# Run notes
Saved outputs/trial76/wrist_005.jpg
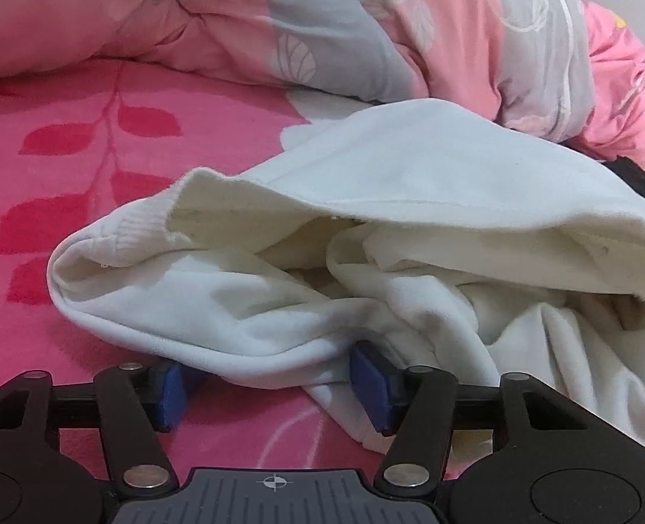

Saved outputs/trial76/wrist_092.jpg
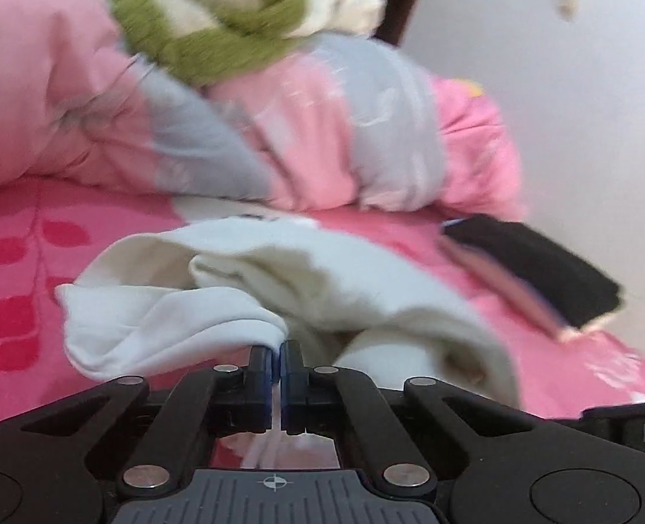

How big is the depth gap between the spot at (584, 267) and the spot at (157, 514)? 615 millimeters.
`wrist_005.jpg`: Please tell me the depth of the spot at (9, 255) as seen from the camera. 155 millimeters.
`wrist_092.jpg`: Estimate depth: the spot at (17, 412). 190 millimeters.
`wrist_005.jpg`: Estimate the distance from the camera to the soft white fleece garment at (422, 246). 124 millimeters.
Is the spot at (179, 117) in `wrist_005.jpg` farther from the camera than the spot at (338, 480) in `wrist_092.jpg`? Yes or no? Yes.
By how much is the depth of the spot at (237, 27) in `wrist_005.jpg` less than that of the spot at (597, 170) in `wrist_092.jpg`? 870 millimeters.
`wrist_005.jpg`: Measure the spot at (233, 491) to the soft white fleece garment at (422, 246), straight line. 86 millimeters.
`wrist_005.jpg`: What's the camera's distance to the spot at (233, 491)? 61 millimeters.
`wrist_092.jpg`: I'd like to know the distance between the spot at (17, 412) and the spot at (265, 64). 428 millimeters.
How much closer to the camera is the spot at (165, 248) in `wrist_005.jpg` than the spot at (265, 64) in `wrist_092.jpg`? 343 millimeters.
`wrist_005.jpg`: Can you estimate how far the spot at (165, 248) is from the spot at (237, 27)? 271 millimeters.
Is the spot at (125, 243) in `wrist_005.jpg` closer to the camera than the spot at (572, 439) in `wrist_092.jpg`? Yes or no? No.
